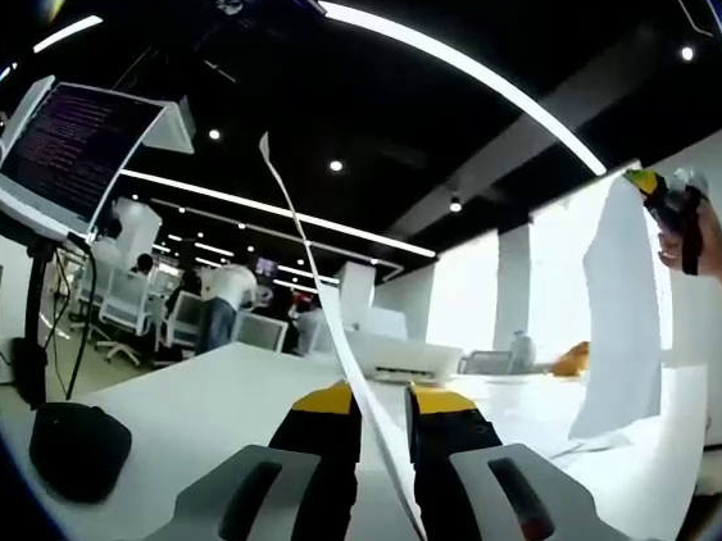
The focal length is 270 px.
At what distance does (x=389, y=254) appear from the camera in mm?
5970

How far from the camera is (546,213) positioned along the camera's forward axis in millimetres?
2766

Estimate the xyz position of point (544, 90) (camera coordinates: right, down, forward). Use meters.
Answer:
(1.428, -1.417, 1.409)

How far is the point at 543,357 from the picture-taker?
2082mm

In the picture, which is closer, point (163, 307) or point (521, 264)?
point (163, 307)

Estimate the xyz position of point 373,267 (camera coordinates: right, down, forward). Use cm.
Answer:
(31.4, -7.8, 658.5)

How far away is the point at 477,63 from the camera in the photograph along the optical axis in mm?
1220

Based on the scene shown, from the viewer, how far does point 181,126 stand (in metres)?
2.146

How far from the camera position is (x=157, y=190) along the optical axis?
427.9 cm

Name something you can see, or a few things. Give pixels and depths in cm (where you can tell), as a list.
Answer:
- monitor [72,144]
- white printer [399,355]: 89.6 cm
- white table [200,400]: 26.8 cm
- paper sheet [343,344]

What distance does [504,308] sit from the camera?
10.391 feet

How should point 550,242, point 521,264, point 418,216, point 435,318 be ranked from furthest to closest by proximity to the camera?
point 435,318 > point 418,216 > point 521,264 > point 550,242

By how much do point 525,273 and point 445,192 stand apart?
1.466 m

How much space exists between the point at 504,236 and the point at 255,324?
3376 millimetres

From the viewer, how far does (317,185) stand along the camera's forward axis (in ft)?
12.506

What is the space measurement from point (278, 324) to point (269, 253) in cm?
421.3

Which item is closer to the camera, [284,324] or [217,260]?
[284,324]

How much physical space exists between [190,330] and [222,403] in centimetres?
243.2
